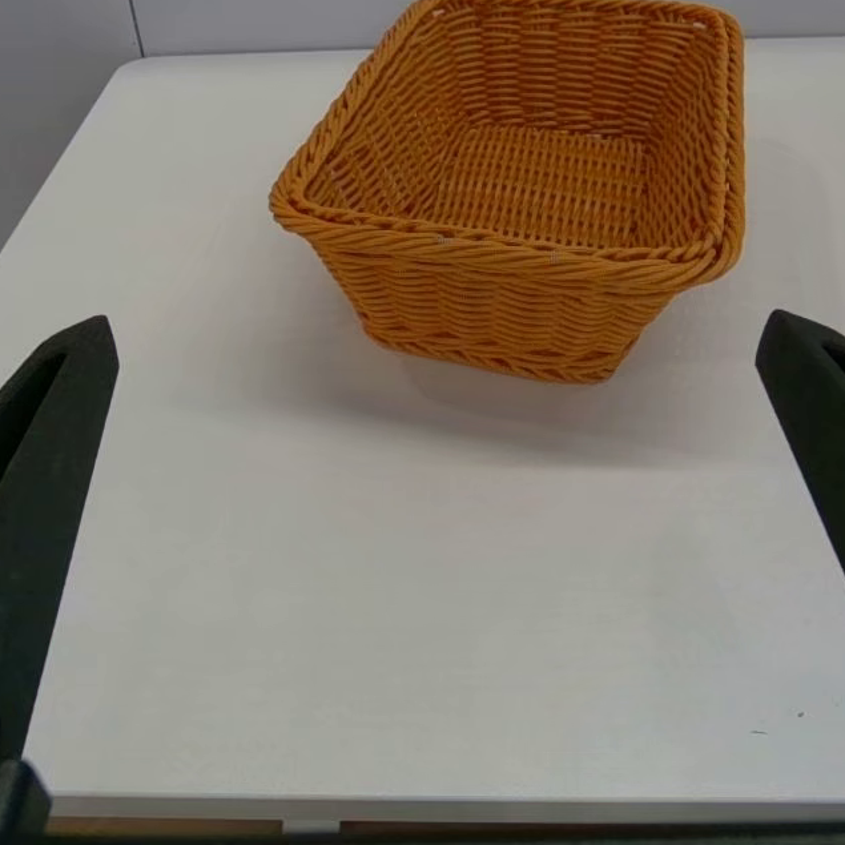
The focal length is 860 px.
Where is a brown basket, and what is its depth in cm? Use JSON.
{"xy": [507, 190], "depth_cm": 51.8}
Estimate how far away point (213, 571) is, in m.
0.33
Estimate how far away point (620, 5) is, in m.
0.49
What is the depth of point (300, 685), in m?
0.29
